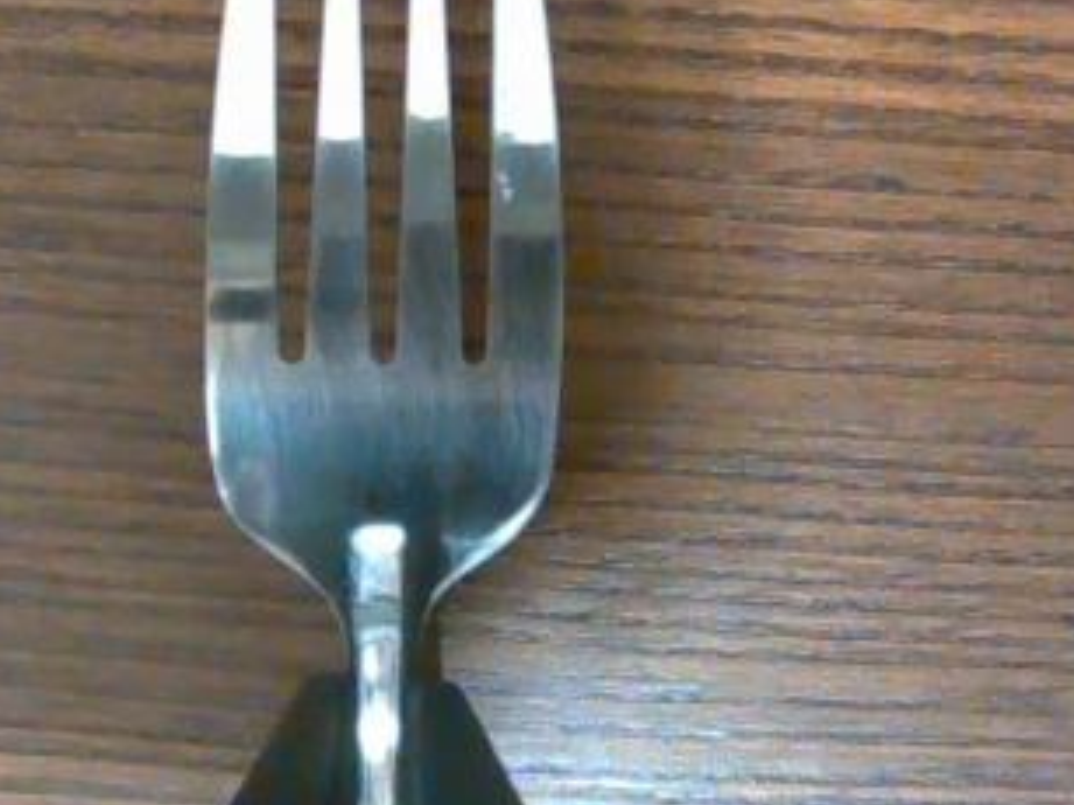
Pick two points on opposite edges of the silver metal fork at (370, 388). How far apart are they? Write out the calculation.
True span ≈ 2.8 cm
Edges: (208, 388), (557, 388)
Span in the image = 557 - 208 = 349 px
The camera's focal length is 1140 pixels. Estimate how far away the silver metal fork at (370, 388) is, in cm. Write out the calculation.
Distance from the camera = focal length * true span / span in the image = 1140 * 2.8 / 349 = 9.1 cm
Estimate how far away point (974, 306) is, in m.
0.097
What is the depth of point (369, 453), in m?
0.091
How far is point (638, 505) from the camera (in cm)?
9.7
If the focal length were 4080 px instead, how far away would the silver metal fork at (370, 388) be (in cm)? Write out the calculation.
Distance from the camera = focal length * true span / span in the image = 4080 * 2.8 / 349 = 32.7 cm
